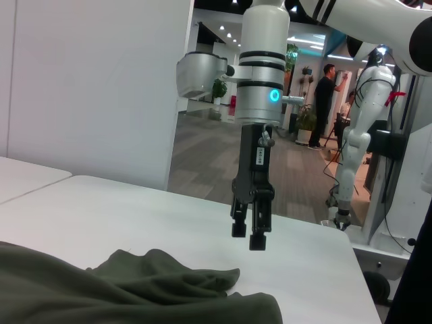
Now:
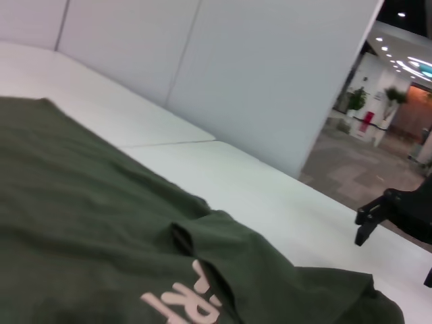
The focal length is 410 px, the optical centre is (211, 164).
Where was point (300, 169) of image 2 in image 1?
[167, 177]
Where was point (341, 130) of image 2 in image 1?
[213, 119]
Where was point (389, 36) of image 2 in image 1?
[228, 23]
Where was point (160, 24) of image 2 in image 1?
out of view
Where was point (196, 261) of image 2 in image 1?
out of view
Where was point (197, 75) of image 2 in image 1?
[34, 112]
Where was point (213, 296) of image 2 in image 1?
out of view
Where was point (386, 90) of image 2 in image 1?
hidden
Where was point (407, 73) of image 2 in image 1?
hidden
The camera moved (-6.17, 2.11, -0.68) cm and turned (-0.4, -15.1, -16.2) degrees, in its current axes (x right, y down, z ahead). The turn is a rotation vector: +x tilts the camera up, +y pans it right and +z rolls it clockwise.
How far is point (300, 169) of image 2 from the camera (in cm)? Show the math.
Match in image 1: (167, 177)
Lens distortion: small
With the camera's turn undone = (167, 177) rotated by (0.4, 15.1, 16.2) degrees = (273, 177)
Shift in x = 273 - 300 = -27 px
Pixels from centre = 273 - 211 = 62 px
Depth = (focal length * move right - pixels from centre * move ahead) / shift = (410 * (-6.17) - 62 * (-0.68)) / (-27) = (-2529.7 - (-42.16)) / (-27) = -2487.54 / (-27) = 92.1 cm
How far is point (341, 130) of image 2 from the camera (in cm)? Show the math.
Match in image 1: (213, 119)
Lens distortion: small
With the camera's turn undone = (213, 119) rotated by (0.4, 15.1, 16.2) degrees = (336, 132)
Shift in x = 336 - 341 = -5 px, too small to triangulate
Estimated depth ≈ 559.2 cm
